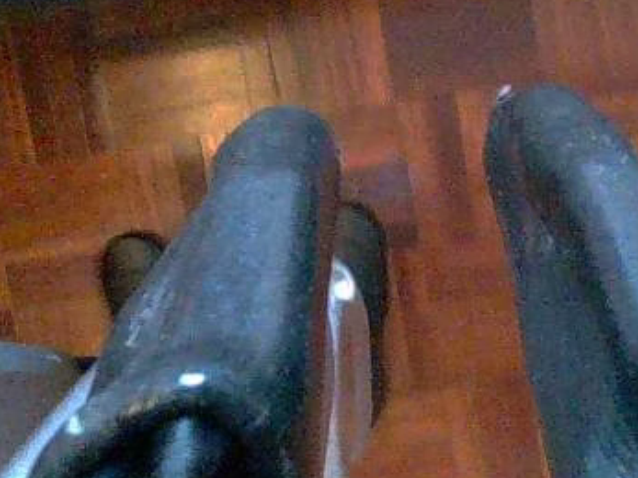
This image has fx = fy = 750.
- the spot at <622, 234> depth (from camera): 2.4 in.
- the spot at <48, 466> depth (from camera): 2.6 in.
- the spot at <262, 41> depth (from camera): 25.7 in.
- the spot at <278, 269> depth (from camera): 2.5 in.
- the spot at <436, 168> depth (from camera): 25.5 in.
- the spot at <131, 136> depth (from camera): 26.9 in.
